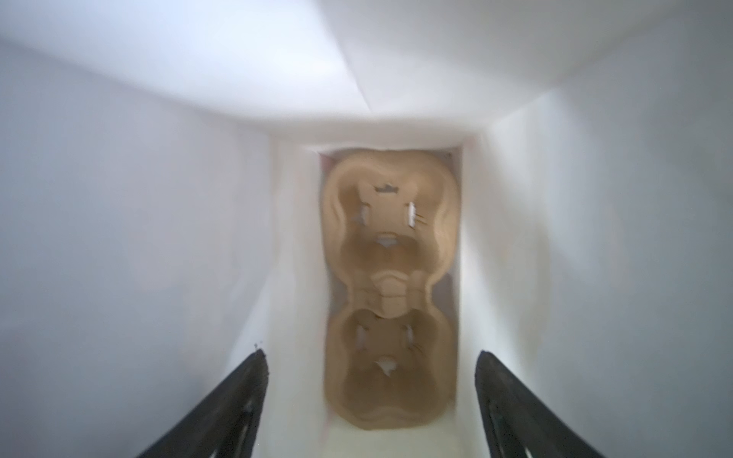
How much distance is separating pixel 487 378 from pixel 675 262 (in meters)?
0.062

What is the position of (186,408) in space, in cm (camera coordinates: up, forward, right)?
(-7.9, 11.5, -8.3)

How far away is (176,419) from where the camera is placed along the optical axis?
11.1cm

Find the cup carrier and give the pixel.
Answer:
[390, 278]

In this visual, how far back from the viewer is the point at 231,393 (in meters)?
0.072

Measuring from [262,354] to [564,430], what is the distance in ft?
0.297

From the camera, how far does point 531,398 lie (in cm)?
7.0

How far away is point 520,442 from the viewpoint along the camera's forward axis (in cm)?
7.0

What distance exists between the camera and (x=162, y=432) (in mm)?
105

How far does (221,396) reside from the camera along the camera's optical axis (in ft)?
0.229

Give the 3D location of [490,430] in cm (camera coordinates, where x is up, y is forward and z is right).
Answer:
(-6.4, 8.4, 3.9)

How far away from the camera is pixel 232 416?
0.240ft

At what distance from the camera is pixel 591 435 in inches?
3.75
